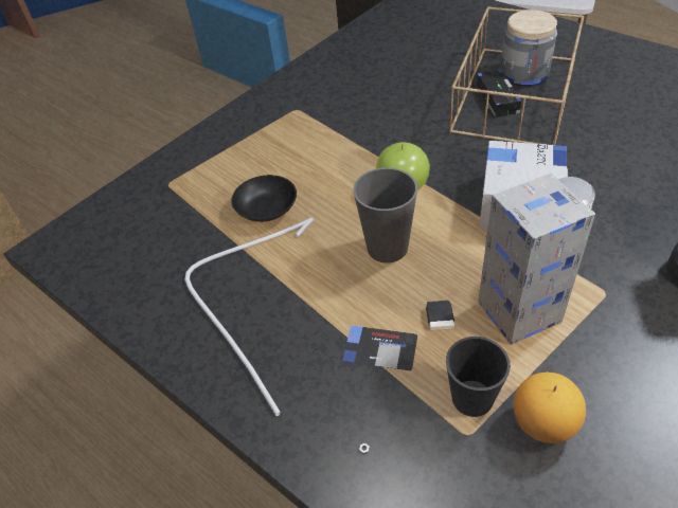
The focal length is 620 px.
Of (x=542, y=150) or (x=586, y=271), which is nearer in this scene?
(x=586, y=271)

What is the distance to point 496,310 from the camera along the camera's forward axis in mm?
753

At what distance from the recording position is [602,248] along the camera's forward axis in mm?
843

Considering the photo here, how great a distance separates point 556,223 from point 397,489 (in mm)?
320

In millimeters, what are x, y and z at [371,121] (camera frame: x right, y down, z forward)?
(57, -235, 1086)

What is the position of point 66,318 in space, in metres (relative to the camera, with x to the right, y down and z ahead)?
(-0.901, 0.212, 2.047)

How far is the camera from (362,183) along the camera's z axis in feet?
2.69

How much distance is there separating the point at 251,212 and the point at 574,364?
507mm

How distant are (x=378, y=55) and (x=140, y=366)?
780mm

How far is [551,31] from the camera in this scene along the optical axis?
104.9cm

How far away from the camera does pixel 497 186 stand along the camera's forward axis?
84.4 cm

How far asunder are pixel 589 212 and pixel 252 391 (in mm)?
430

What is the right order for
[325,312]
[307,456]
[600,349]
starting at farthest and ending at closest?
1. [325,312]
2. [600,349]
3. [307,456]

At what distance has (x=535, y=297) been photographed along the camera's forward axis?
695mm

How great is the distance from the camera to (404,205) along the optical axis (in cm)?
77.0

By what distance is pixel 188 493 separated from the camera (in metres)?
1.61

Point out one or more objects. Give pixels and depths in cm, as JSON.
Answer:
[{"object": "cup", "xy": [386, 222], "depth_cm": 78.6}, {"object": "box", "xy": [532, 256], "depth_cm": 63.3}, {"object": "card", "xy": [380, 347], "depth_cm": 76.3}]

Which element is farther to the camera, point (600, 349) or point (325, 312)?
point (325, 312)
